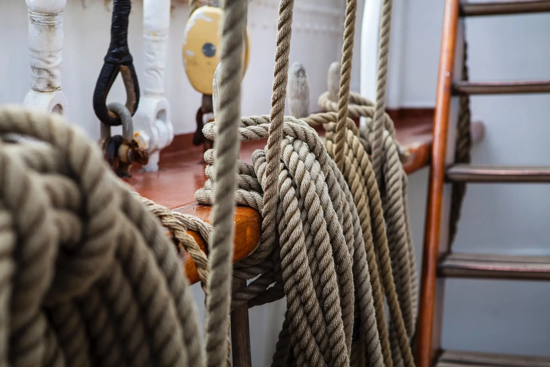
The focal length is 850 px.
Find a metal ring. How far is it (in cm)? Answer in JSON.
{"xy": [123, 119], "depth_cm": 196.0}
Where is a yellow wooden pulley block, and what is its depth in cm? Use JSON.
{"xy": [206, 48], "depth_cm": 212.2}
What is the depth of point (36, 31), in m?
1.71
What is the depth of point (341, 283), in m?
1.64
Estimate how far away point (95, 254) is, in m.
1.08
